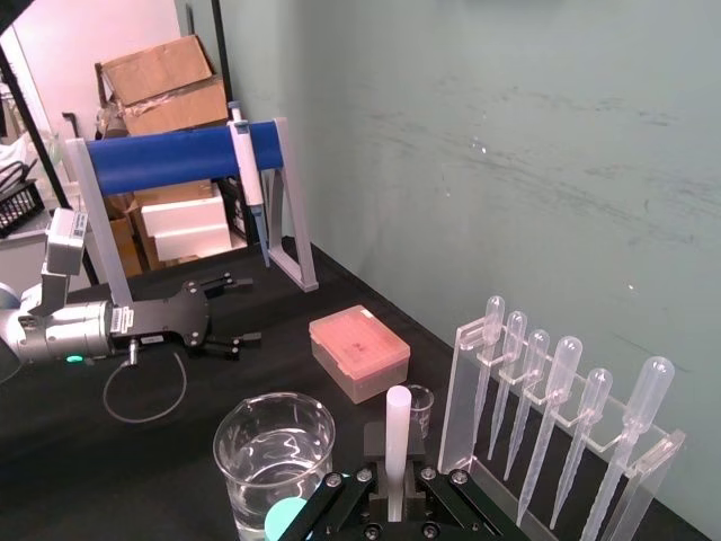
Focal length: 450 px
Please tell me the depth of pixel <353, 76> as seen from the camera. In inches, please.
43.5 inches
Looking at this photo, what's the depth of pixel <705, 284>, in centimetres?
57.2 centimetres
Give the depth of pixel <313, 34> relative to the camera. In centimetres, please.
121.1 centimetres
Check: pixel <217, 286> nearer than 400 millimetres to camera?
no
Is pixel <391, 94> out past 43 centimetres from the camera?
yes
